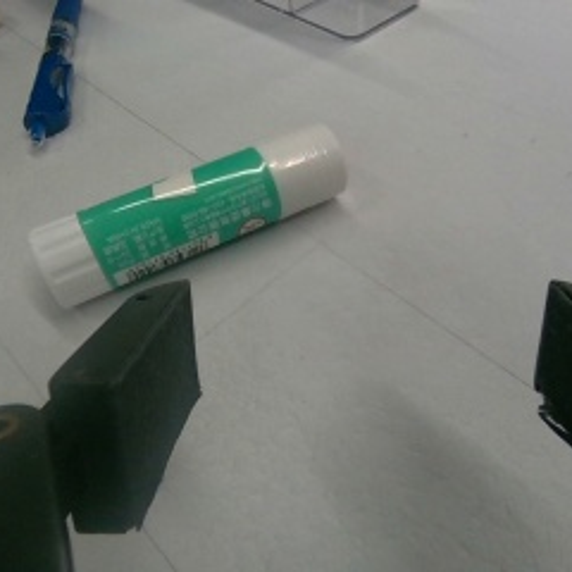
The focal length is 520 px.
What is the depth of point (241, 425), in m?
0.135
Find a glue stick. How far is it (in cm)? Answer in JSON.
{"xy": [106, 246], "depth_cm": 14.5}
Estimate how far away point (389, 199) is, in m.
0.185
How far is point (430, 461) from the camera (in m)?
0.128
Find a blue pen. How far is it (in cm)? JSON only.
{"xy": [48, 106], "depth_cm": 21.0}
